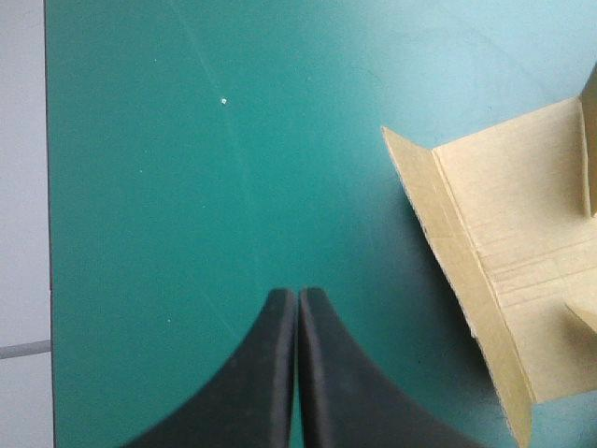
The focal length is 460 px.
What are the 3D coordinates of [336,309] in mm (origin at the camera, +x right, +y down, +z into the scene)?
(28, 63, 348)

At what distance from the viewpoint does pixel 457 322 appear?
322 mm

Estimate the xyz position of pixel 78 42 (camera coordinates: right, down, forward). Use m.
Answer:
(-0.222, -0.184, 0.462)

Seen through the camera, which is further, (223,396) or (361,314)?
(361,314)

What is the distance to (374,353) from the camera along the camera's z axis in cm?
33.5

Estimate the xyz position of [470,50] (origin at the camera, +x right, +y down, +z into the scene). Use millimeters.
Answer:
(130, -131, 346)

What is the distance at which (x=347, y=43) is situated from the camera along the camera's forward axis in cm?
37.7

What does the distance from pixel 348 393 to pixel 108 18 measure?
49.0 centimetres

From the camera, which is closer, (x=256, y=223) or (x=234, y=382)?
(x=234, y=382)

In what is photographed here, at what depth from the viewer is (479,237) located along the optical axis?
0.323 meters

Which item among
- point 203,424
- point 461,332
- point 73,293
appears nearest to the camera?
point 203,424

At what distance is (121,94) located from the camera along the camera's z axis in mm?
436

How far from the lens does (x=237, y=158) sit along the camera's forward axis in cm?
39.0

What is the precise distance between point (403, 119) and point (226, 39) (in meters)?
0.179

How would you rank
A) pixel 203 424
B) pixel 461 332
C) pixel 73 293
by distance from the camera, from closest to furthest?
pixel 203 424 → pixel 461 332 → pixel 73 293

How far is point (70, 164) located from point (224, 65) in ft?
0.577

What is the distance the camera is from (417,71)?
35.6cm

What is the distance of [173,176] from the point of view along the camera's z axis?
1.330 ft

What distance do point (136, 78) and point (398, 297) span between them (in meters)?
0.312

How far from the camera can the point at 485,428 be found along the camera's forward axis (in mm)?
309

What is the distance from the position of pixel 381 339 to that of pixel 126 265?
0.737ft

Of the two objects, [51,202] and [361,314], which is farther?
[51,202]

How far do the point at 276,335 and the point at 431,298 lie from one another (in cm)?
25.8
